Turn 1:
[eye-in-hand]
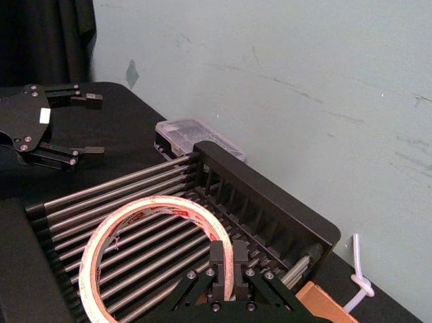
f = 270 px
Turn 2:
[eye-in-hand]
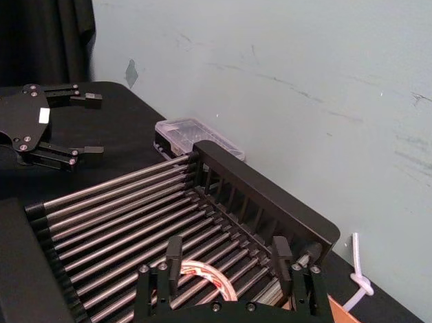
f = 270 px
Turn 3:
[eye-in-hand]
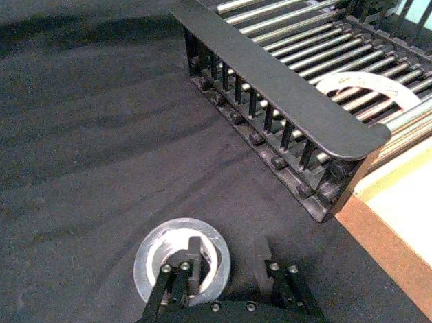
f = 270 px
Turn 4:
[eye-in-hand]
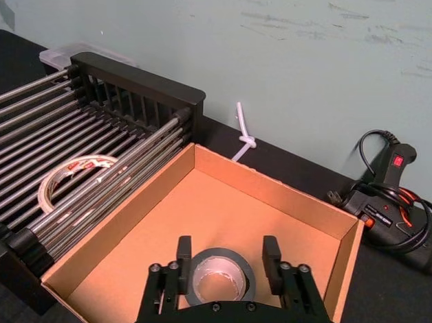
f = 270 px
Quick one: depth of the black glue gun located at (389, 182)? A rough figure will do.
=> 27 centimetres.
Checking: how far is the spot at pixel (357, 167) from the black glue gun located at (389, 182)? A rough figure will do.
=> They're about 7 centimetres apart.
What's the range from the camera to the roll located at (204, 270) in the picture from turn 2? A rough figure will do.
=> It's roughly 28 centimetres from the lens.
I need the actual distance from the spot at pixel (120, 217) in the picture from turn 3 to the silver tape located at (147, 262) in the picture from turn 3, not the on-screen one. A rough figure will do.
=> Around 5 centimetres, point to point.
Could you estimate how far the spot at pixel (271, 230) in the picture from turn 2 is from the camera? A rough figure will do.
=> Close to 31 centimetres.
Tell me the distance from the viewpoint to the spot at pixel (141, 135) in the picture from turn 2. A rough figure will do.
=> It's roughly 55 centimetres from the lens.
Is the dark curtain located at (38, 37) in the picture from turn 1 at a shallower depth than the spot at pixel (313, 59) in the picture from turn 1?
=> Nope
